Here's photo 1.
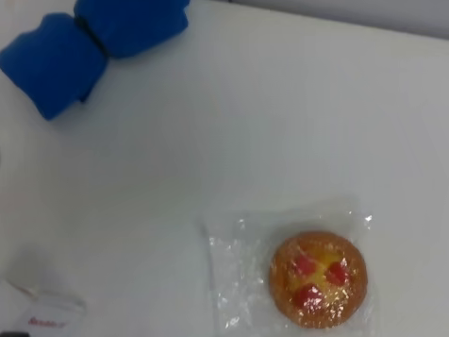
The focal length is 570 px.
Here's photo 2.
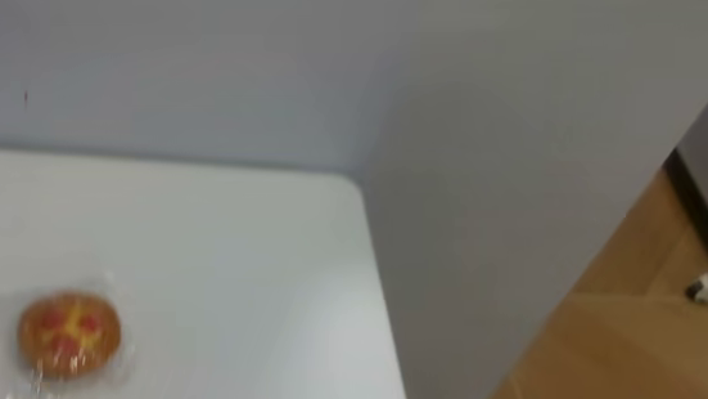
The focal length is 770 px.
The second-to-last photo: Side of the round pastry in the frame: right.
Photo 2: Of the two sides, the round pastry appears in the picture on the left.
